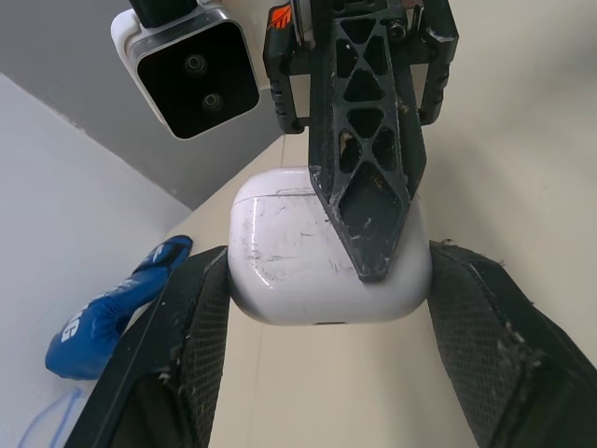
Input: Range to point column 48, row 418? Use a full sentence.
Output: The camera sees point column 48, row 418 at a depth of 0.481 m.
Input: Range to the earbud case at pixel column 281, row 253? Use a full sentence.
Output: The camera sees the earbud case at pixel column 281, row 253 at a depth of 0.088 m.
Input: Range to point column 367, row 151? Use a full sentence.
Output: The camera sees point column 367, row 151 at a depth of 0.085 m.
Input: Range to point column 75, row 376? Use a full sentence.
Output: The camera sees point column 75, row 376 at a depth of 0.483 m.
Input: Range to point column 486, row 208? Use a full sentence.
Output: The camera sees point column 486, row 208 at a depth of 0.252 m.
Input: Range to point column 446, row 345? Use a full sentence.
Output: The camera sees point column 446, row 345 at a depth of 0.082 m.
